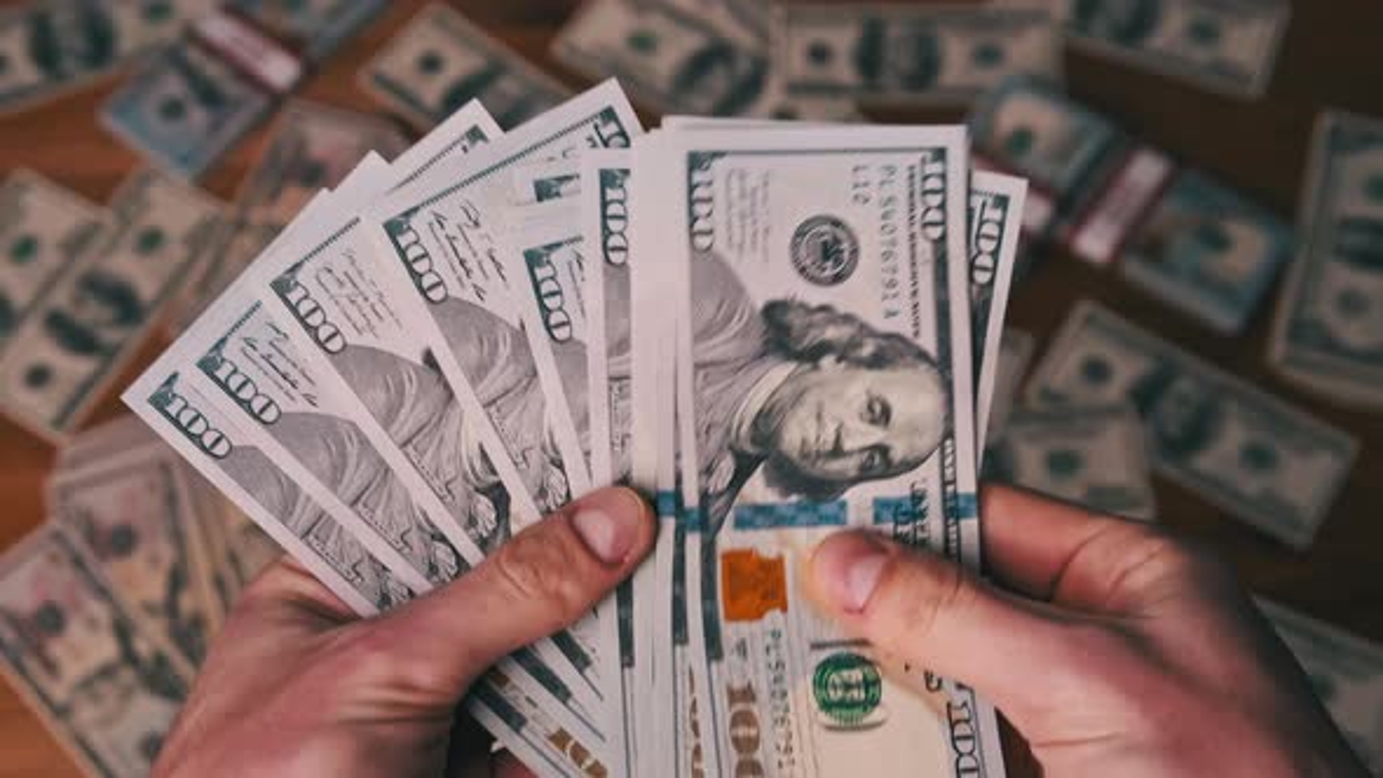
Along the optical axis, what's the offset from the point at (453, 385) to the point at (399, 78)? In mm, please.
Answer:
195
depth of the bundle of money @ (1133, 205)
In mm, please.
Answer:
630
What's the camera's distance to the point at (17, 155)? In mm, please.
Answer:
644
Let me know the depth of the point at (1318, 244). In mm, please.
Answer:
631
